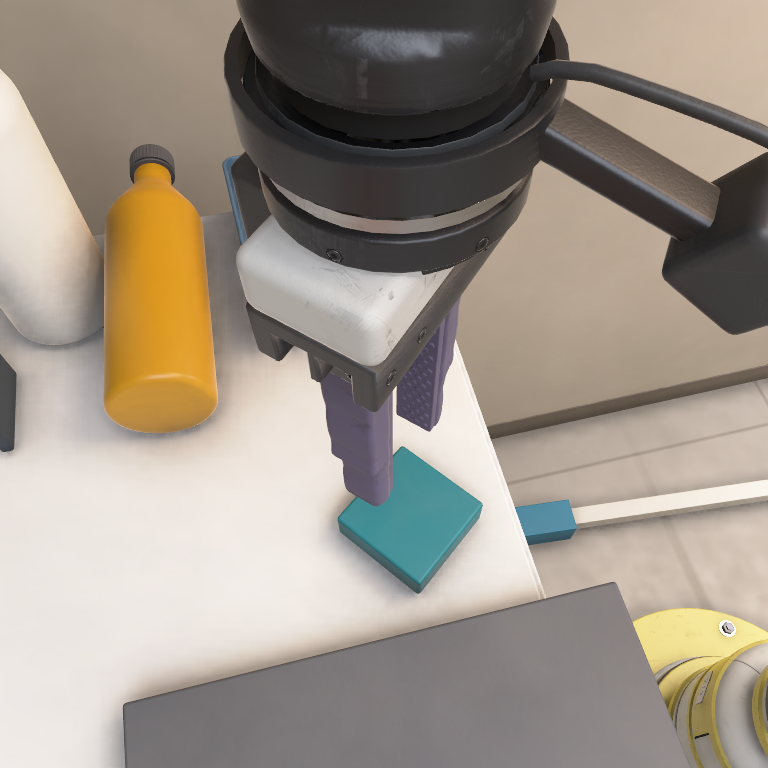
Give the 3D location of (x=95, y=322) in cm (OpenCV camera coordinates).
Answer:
(-19.7, -4.2, 49.5)

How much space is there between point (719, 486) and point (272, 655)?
113.2 cm

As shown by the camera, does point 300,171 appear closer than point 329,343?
Yes

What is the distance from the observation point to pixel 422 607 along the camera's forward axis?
0.404 metres

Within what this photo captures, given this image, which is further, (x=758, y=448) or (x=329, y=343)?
(x=758, y=448)

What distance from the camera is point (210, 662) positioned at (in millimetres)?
390

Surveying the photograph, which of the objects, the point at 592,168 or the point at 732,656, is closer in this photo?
the point at 592,168

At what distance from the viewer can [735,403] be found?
144.0 cm

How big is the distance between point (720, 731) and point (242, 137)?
938mm

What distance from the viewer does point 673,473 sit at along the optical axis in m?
1.363

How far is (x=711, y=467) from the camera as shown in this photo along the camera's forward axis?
4.490ft

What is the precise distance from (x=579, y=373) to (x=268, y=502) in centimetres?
92.6

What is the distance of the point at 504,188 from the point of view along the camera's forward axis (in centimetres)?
14.1

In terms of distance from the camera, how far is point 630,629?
14.65 inches

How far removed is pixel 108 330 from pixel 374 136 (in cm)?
34.6

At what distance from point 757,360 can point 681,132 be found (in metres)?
0.721

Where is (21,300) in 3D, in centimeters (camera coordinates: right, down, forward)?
(-22.6, -5.2, 45.2)

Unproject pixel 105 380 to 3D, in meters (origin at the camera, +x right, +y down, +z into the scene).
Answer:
(-0.163, -0.002, 0.424)

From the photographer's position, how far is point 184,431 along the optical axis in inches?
18.23

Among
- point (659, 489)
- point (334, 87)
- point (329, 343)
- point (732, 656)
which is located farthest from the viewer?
point (659, 489)

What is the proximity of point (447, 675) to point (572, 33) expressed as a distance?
23.22 inches

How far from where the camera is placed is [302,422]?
466 mm

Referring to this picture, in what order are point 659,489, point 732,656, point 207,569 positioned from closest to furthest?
point 207,569 < point 732,656 < point 659,489
